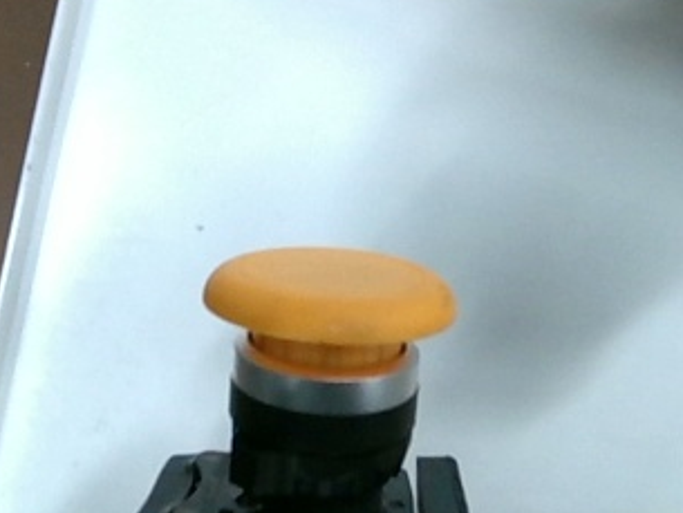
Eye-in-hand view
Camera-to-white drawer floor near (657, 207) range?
19.6 centimeters from the camera.
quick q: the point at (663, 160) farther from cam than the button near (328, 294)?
Yes.
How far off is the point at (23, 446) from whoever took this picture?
Maybe 22.1 centimeters.
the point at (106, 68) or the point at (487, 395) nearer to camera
I'd say the point at (106, 68).
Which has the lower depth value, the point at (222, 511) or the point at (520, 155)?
I'd say the point at (222, 511).
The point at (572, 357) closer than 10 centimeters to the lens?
No.
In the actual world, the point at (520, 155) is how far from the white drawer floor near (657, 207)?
approx 3.4 centimeters
